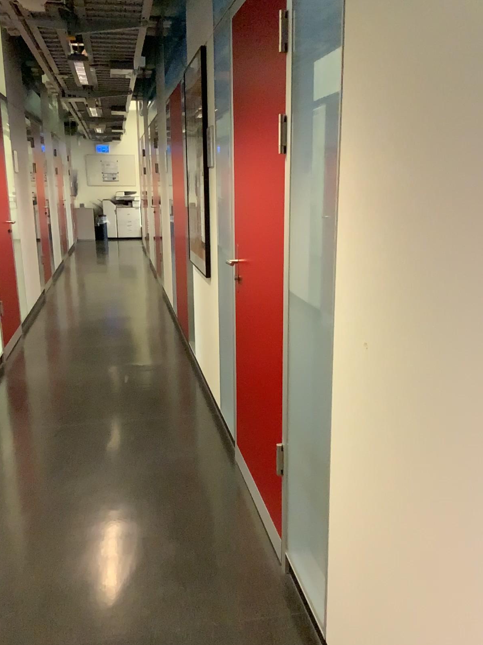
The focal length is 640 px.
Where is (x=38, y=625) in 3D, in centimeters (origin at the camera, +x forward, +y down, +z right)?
(208, 100, -67)

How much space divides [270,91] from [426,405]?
62.2 inches

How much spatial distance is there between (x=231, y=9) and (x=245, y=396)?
5.50 feet

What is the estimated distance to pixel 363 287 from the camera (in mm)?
1491

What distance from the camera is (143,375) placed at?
485 centimetres

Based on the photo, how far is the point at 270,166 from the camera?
252cm

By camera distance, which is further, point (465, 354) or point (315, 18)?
point (315, 18)

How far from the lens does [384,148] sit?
1.33 m

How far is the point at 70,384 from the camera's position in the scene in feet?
15.4

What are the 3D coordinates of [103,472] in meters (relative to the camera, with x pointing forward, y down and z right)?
(3.21, 0.75, -0.69)

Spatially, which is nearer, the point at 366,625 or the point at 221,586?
the point at 366,625

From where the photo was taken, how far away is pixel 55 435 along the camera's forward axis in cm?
367

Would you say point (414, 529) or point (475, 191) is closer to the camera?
point (475, 191)

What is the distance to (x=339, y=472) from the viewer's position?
171 cm

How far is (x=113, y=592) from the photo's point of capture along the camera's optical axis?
88.9 inches

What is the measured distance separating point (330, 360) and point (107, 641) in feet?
3.81

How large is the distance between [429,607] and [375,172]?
880 mm

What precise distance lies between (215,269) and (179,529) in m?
1.49

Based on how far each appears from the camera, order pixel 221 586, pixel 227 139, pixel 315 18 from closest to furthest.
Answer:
1. pixel 315 18
2. pixel 221 586
3. pixel 227 139

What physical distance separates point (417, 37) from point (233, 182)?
5.67ft

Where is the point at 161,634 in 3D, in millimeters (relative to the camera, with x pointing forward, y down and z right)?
(2047, 1008, -258)

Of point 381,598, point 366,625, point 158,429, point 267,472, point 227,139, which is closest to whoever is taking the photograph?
point 381,598

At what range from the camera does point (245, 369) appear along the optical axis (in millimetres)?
2936
